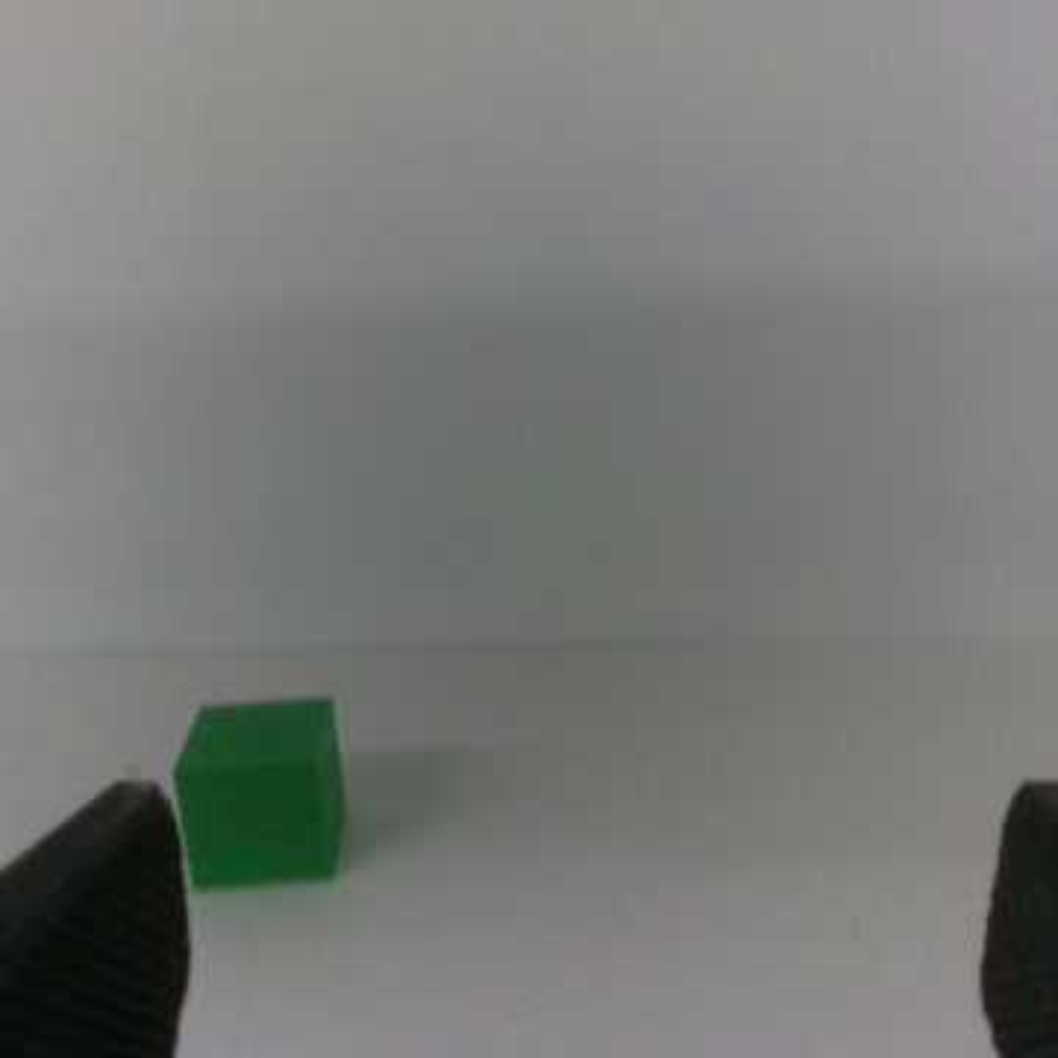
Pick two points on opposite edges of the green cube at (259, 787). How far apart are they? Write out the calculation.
True size ≈ 6.7 cm
Endpoints: (253, 705), (267, 886)
Size in the image = sqrt((267 - 253)^2 + (886 - 705)^2) = 182 px
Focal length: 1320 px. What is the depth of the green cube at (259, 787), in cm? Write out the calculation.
Depth = focal length * true size / size in the image = 1320 * 6.7 / 182 = 48.6 cm
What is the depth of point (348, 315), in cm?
61.0
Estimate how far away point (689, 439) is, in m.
0.623
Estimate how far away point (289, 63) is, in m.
0.572
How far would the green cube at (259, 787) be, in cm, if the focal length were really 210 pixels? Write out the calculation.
Depth = focal length * true size / size in the image = 210 * 6.7 / 182 = 7.7 cm
